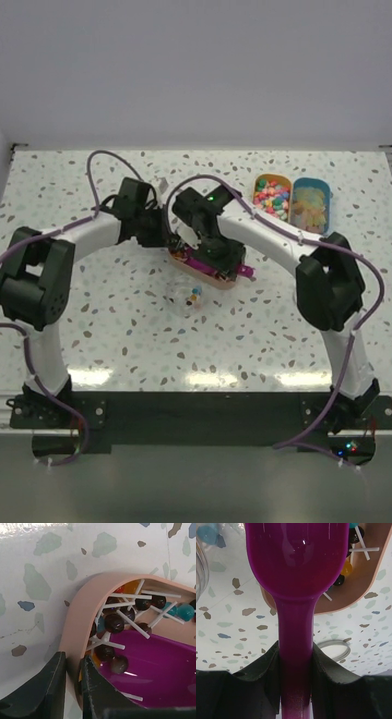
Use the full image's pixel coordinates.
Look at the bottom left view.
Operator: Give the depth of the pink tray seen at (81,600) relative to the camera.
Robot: About 0.153 m from the camera.
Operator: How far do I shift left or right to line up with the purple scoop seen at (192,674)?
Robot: For the purple scoop seen at (192,674): 0.094 m right.
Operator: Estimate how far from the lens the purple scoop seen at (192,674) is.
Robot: Roughly 0.191 m.
